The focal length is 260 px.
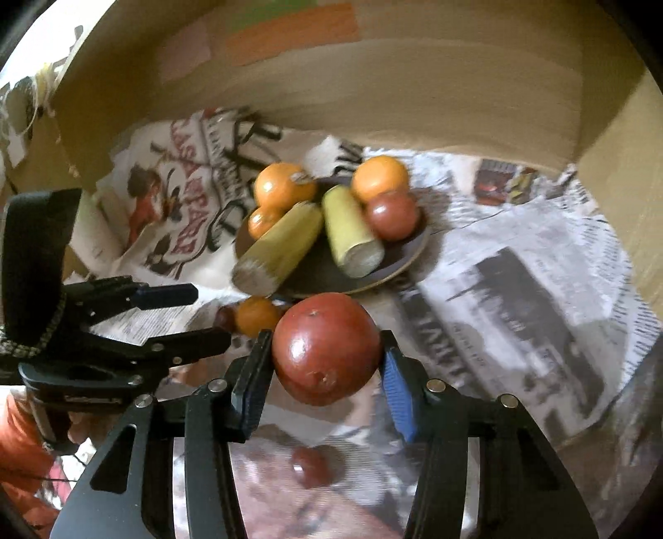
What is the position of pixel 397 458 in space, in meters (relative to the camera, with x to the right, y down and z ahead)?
(0.039, 0.101, 0.110)

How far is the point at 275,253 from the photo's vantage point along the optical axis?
18.2cm

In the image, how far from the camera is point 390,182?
0.231m

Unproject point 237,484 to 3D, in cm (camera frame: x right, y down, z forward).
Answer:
(-5.3, 12.8, 11.0)

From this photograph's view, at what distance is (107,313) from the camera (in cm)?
13.6

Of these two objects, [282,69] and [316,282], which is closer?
[316,282]

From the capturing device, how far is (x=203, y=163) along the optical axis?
0.302 m

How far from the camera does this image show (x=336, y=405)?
0.143 metres

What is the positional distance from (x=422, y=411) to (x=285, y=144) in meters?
0.337

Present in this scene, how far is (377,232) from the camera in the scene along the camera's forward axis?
21.5cm

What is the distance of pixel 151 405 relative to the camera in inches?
2.37

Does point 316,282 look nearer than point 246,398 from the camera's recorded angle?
No

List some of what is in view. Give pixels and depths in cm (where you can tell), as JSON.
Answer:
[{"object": "brown cardboard wall", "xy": [414, 83], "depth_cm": 24.6}, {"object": "white roll", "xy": [93, 236]}, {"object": "dark plate", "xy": [398, 270], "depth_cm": 18.8}, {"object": "big red tomato", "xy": [326, 348], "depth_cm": 8.9}, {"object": "small red fruit", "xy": [392, 216], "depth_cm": 20.6}]

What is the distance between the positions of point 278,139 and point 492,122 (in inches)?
11.47

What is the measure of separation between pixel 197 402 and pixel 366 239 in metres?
0.155

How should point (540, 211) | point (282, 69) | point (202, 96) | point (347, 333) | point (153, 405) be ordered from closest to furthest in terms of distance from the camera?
point (153, 405), point (347, 333), point (540, 211), point (282, 69), point (202, 96)

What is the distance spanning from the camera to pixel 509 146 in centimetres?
25.0

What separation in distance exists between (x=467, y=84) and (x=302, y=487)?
1.382ft
